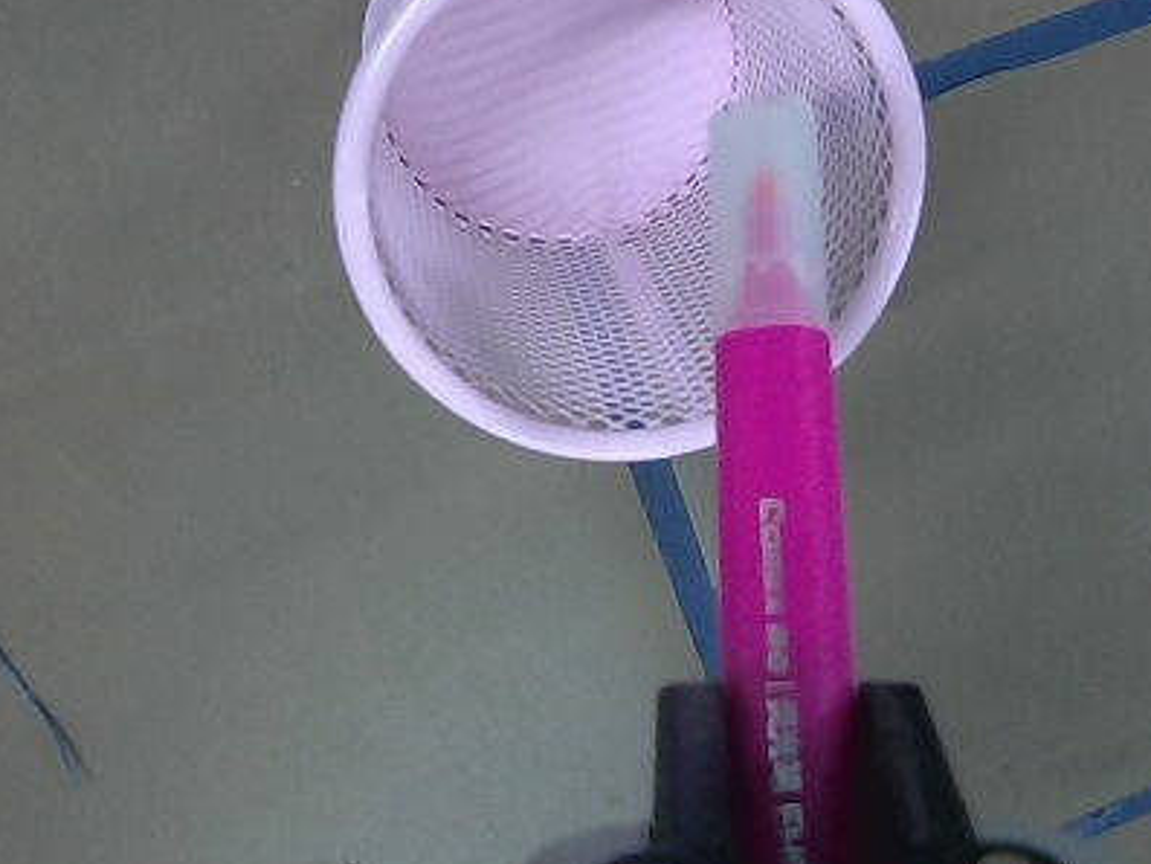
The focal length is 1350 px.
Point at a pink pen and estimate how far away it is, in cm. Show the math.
Pixel: (790, 685)
Edge pixels: (721, 542), (845, 534)
Size in pixels = sqrt((845 - 721)**2 + (542 - 534)**2) = 124 px
True size ~ 1.5 cm
Depth = focal length * true size / size in pixels = 1350 * 1.5 / 124 = 16.3 cm
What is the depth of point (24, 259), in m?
0.282
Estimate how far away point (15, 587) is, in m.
0.307
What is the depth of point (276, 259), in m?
0.294
